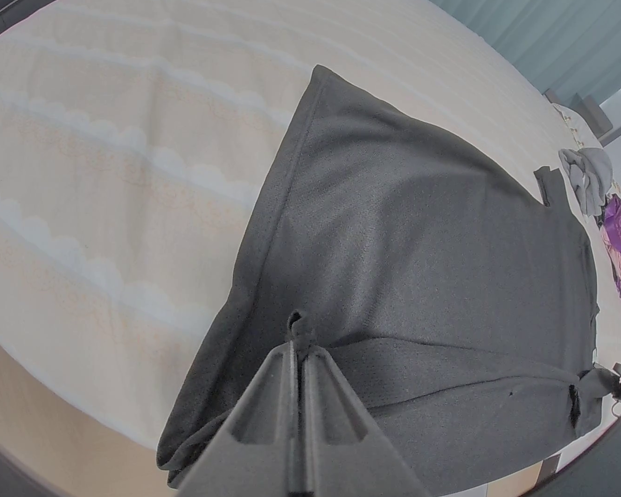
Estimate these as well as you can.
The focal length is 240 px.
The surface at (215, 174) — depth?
5.4 inches

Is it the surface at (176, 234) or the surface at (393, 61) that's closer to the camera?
the surface at (176, 234)

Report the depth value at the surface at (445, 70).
12.5 inches

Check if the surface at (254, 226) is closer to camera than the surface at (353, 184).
yes

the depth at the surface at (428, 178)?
7.4 inches

